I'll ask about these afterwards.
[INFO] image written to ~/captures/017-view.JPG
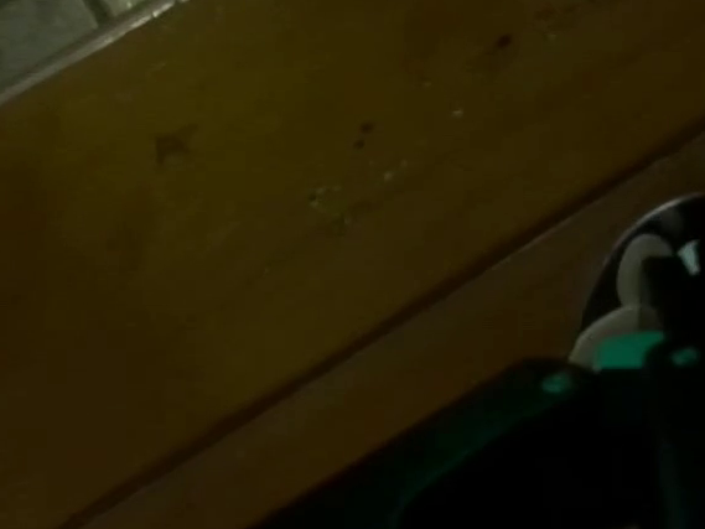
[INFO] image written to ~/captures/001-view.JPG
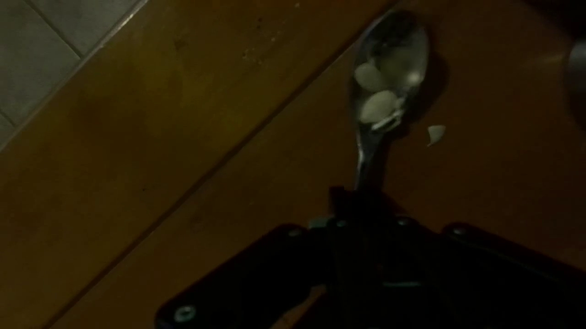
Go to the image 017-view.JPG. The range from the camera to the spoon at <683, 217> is 17.9cm.
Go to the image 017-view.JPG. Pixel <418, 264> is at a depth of 18.9cm.
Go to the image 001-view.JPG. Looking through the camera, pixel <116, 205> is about 17.7cm away.
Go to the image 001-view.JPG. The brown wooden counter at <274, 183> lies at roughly 17.3cm from the camera.
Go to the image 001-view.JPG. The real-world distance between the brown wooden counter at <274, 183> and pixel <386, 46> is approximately 8.6cm.
